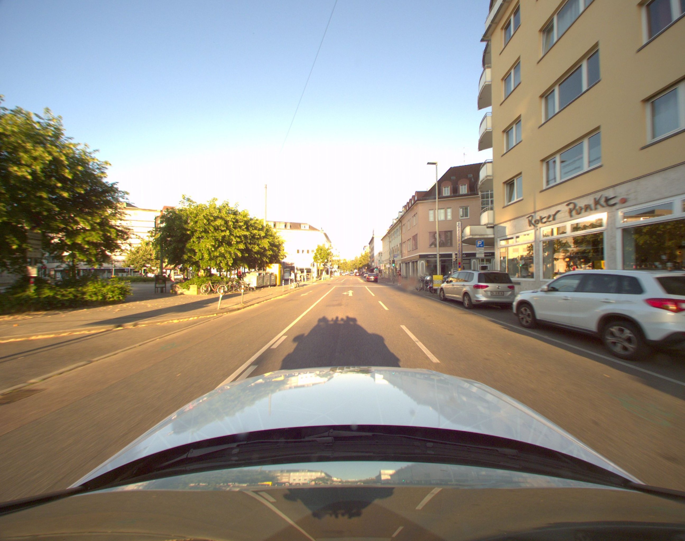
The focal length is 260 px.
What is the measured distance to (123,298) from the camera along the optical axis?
41.3 feet

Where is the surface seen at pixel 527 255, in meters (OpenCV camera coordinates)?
(11.34, -0.83, 16.15)

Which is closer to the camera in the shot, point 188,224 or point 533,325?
point 533,325

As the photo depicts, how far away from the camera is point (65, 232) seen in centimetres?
1056

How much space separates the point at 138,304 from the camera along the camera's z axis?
471 inches

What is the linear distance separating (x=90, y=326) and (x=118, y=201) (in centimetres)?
730

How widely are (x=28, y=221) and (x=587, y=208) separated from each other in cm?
2079

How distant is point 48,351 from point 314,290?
17040mm

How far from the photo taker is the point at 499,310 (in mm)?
10013

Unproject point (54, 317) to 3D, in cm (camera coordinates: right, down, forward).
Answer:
(-989, 162, 866)

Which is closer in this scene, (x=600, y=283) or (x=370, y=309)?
(x=600, y=283)

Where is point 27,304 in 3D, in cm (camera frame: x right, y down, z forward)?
(-1195, 130, 958)

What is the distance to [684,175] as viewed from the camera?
712 centimetres

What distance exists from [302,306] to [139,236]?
9852mm

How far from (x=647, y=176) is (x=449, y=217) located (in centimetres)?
3255

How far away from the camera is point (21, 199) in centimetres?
918

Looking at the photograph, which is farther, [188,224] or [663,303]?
[188,224]

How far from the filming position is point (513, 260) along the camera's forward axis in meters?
16.2

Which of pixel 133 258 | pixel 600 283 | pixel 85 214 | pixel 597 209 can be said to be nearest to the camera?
pixel 600 283

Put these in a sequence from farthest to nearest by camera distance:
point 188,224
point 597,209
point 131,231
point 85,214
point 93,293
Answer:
point 188,224 > point 131,231 > point 93,293 > point 85,214 > point 597,209

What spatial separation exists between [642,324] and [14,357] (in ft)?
37.3

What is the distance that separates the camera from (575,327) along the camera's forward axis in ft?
18.3

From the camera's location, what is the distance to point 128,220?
12242 millimetres
